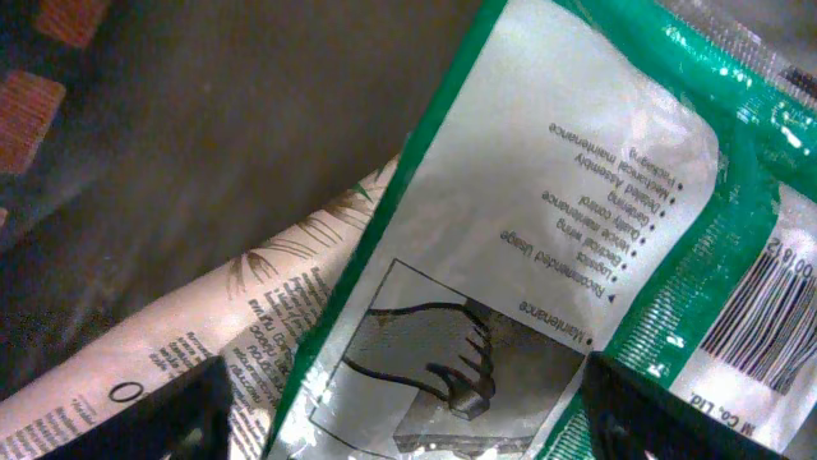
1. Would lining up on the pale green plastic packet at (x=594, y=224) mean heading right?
Yes
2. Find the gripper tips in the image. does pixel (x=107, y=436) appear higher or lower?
Lower
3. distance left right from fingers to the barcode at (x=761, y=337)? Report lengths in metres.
0.09 m to the right
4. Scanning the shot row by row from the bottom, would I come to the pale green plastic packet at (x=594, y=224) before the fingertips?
No
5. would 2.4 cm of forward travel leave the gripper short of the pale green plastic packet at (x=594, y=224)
No
